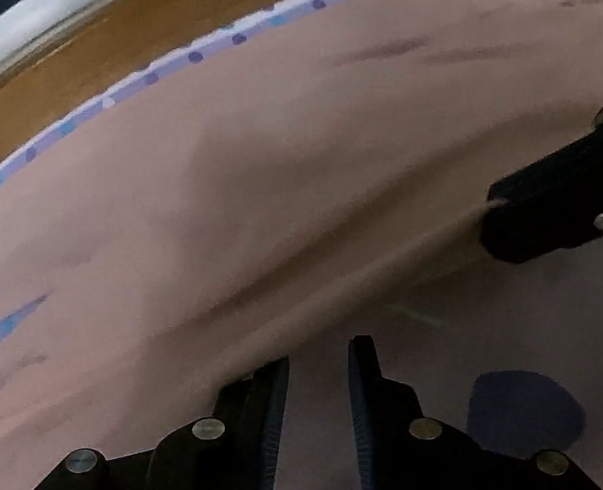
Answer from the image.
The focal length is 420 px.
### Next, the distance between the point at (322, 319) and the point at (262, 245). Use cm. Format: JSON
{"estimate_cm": 4.7}

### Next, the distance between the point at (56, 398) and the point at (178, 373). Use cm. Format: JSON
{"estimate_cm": 6.7}

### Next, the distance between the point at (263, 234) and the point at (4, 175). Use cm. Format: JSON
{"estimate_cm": 27.3}

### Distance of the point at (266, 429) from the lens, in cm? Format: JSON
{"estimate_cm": 8.7}

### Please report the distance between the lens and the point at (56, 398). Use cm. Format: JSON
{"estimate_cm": 15.7}

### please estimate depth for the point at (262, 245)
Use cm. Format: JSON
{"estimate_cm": 17.9}

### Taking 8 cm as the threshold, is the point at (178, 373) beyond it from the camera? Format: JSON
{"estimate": true}

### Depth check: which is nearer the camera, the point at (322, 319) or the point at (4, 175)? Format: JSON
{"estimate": "point at (322, 319)"}

